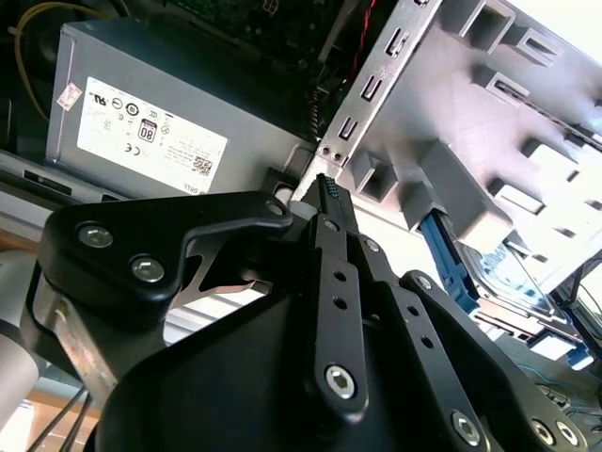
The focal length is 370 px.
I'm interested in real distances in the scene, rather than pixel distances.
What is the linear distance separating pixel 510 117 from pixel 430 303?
30.6cm

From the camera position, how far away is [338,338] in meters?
0.072

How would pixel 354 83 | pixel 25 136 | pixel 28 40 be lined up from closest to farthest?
pixel 354 83 → pixel 25 136 → pixel 28 40

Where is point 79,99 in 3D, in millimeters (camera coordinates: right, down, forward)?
(-117, -66, 196)

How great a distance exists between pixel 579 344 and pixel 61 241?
0.344 m

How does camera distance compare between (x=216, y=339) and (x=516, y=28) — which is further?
(x=516, y=28)

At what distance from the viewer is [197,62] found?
0.229 metres

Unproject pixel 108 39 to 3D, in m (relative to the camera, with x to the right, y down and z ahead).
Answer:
(-0.098, -0.094, 0.189)

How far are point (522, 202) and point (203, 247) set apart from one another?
0.379m

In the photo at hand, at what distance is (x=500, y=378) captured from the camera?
0.085 m

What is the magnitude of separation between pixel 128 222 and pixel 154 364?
35 millimetres

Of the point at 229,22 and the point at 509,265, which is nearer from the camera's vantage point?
the point at 229,22

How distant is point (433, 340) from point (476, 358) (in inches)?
0.69

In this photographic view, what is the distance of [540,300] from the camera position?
0.967 feet

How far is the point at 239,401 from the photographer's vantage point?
0.060m

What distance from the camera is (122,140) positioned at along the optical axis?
208 mm

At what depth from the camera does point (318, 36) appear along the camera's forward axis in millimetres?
299

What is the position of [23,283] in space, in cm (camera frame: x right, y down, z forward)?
(-31.3, 6.8, 41.7)

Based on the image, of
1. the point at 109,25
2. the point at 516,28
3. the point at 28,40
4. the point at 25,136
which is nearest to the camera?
the point at 109,25

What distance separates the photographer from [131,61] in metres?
0.186

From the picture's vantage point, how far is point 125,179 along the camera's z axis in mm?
220

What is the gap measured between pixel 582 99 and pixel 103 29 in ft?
1.247

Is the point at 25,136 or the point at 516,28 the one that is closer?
the point at 25,136
